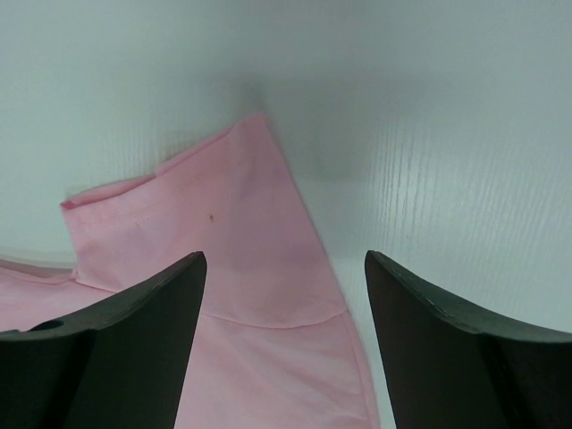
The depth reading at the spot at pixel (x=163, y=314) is 4.0 in.
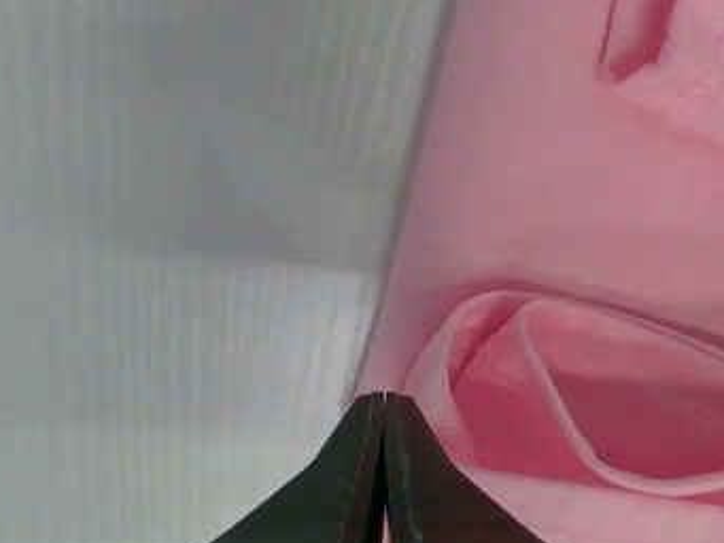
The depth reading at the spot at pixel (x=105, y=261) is 6.9 in.
